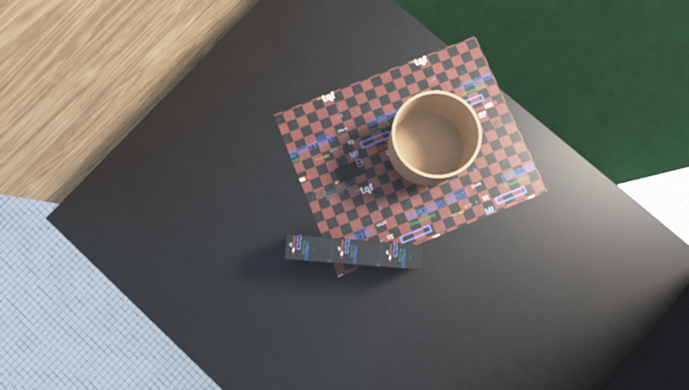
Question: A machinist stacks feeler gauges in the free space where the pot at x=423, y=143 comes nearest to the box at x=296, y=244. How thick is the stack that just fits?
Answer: 11.1cm.

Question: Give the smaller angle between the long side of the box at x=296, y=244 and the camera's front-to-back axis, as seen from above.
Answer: 84 deg.

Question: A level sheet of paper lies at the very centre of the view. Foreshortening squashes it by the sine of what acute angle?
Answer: 83 deg.

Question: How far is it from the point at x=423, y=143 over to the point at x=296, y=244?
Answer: 30.6cm.

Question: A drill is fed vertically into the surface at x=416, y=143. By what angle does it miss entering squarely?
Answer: 0 deg.

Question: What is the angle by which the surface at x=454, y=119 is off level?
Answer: 87 deg.

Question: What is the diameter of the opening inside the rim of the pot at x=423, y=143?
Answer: 14.0cm.

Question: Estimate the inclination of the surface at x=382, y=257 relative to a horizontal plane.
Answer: 0 deg.

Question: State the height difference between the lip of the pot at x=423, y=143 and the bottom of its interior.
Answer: 9.3cm.

